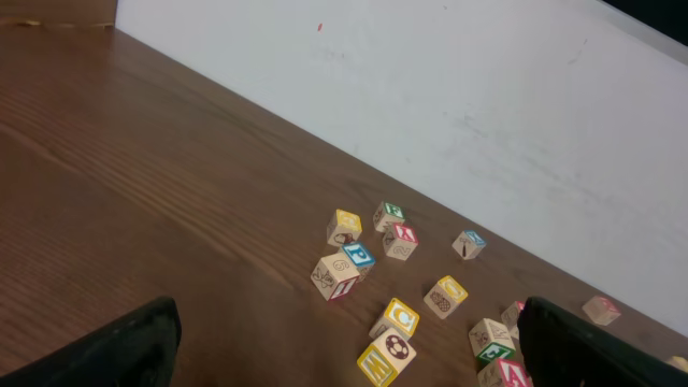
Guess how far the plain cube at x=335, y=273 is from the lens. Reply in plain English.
Maybe 31.9 cm.
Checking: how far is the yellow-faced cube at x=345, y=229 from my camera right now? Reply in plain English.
Depth: 38.8 cm.
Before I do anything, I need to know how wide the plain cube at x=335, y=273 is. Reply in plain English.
About 4.1 cm.
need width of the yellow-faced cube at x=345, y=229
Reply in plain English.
I'd say 3.6 cm.
